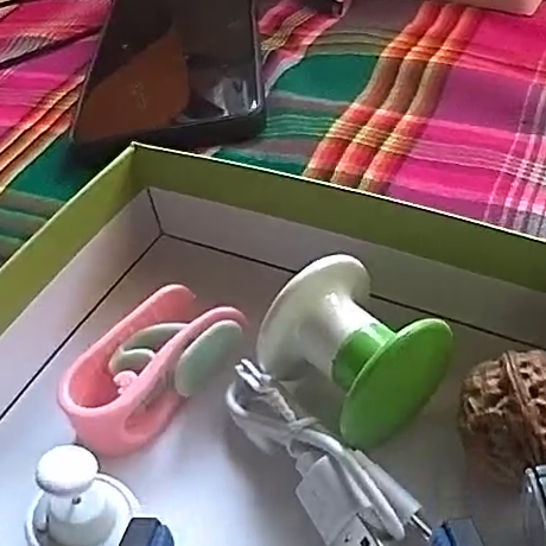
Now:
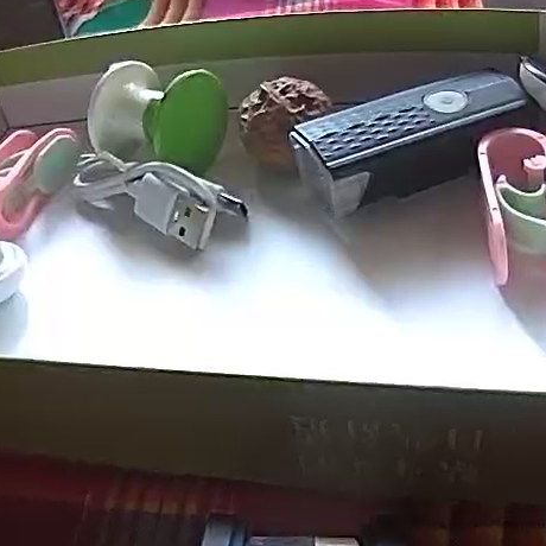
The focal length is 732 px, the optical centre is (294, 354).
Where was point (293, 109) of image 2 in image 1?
[541, 428]
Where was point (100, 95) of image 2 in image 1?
[287, 300]
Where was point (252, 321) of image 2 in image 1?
out of view
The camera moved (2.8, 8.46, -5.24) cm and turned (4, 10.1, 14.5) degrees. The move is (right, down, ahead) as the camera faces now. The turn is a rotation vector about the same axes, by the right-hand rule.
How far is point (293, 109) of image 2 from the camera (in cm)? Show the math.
Match in image 1: (541, 428)
Lens distortion: too large to triangulate
Depth by eye ≈ 19.9 cm
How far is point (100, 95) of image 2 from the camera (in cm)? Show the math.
Match in image 1: (287, 300)
Lens distortion: too large to triangulate
Depth by eye ≈ 20.9 cm
